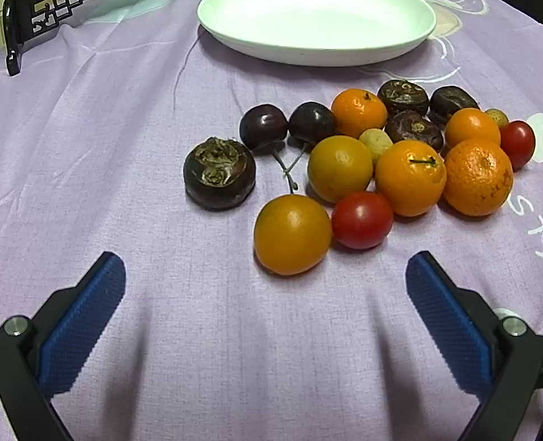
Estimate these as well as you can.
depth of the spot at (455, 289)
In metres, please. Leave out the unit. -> 0.087
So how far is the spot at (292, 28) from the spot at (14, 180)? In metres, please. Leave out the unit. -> 0.307
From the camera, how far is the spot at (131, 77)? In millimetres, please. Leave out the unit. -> 283
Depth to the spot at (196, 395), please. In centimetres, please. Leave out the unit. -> 13.3
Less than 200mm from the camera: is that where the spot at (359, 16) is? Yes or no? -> no
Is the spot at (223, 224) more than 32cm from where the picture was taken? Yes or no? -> no
